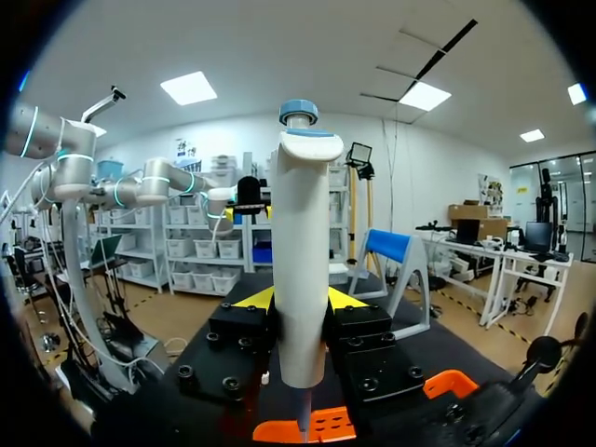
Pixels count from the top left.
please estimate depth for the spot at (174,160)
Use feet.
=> 8.6
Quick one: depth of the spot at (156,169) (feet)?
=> 1.9
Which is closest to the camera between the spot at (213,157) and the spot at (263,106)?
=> spot at (213,157)
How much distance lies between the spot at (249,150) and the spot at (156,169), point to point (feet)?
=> 7.4
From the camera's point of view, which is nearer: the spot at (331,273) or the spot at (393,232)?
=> spot at (331,273)
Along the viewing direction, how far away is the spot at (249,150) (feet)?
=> 8.8
